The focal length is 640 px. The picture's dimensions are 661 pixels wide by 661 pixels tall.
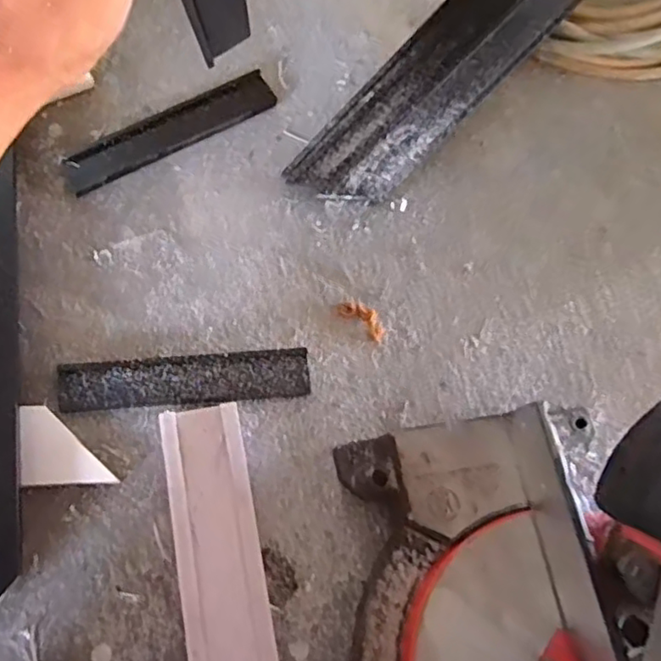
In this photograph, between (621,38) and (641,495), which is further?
(621,38)

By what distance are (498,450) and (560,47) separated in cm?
50.6

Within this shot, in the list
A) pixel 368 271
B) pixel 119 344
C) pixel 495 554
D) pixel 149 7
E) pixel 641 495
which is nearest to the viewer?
pixel 641 495

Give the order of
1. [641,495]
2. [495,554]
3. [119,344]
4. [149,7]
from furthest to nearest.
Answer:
[149,7] → [119,344] → [495,554] → [641,495]

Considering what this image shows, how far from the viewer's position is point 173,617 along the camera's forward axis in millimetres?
555

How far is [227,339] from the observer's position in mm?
648

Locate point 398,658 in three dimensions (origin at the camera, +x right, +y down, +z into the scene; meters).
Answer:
(0.051, 0.267, 0.530)

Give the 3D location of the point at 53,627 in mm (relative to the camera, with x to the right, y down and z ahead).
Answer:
(-249, 266, 532)

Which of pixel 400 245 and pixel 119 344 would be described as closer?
pixel 119 344

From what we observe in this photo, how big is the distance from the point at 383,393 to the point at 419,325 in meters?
0.085

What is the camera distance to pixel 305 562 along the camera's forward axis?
1.939 ft

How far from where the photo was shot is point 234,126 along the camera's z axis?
0.727 m

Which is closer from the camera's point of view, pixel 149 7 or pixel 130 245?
pixel 130 245

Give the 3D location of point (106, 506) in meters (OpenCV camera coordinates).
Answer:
(-0.214, 0.167, 0.575)

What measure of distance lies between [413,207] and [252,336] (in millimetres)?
238

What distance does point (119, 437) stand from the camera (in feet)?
1.960

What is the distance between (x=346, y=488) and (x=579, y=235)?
39.0 centimetres

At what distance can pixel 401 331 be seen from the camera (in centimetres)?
68.5

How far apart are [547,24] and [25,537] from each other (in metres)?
0.772

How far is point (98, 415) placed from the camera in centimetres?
60.2

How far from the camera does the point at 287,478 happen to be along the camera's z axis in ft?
2.023

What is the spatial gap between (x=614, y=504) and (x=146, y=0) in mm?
756

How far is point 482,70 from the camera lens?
0.740m
